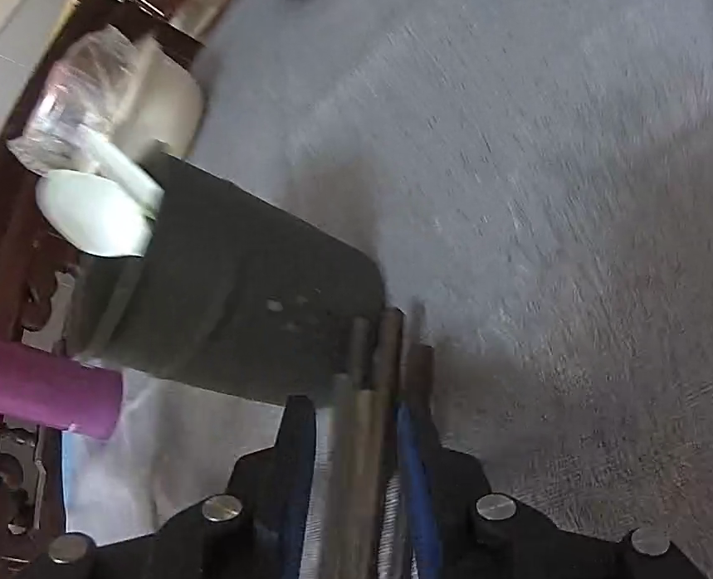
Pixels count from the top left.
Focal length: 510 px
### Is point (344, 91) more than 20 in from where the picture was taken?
No

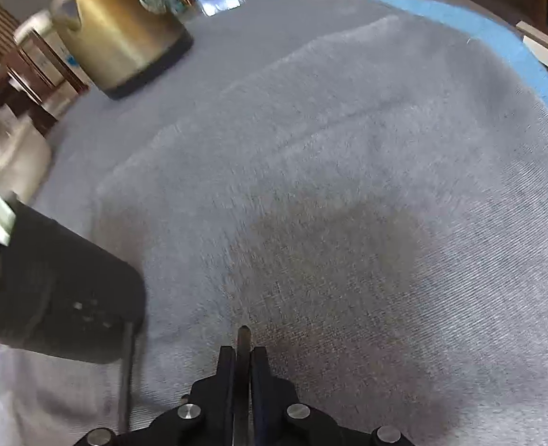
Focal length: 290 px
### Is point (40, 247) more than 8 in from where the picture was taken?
No

